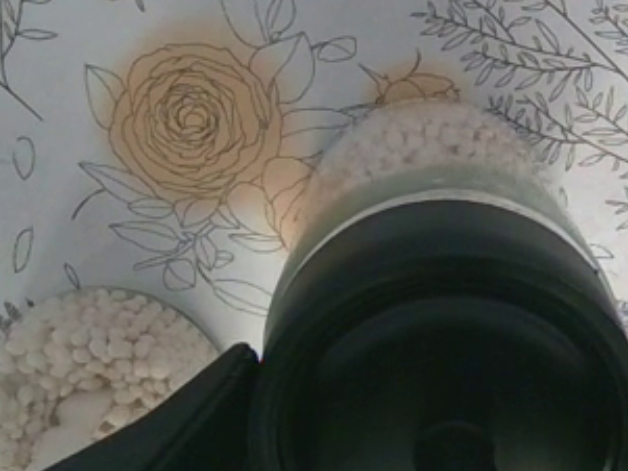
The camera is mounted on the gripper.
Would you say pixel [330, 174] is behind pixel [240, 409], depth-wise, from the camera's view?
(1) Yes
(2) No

(1)

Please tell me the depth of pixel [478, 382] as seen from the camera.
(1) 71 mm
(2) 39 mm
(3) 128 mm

(3)

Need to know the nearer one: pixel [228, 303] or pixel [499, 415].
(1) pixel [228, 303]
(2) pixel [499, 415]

(2)

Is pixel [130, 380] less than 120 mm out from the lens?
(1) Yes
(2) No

(2)

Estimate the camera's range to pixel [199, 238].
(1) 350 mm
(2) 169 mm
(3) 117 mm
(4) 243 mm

(4)

